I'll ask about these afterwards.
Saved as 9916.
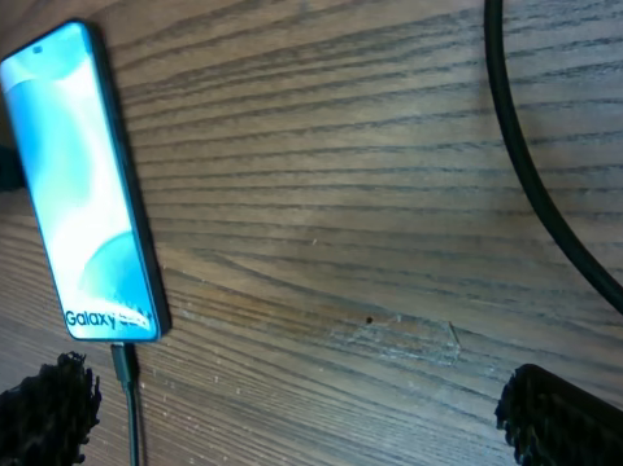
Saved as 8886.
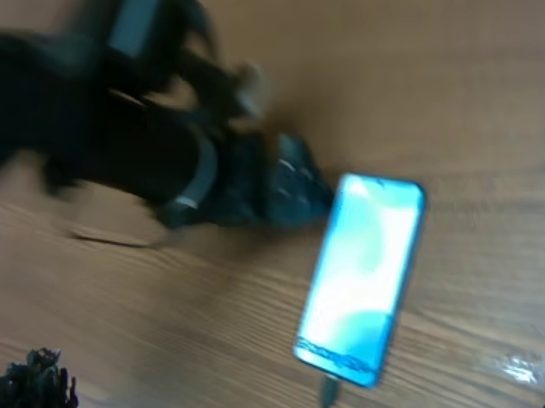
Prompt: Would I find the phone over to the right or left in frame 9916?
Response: left

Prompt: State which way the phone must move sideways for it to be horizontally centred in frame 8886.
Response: left

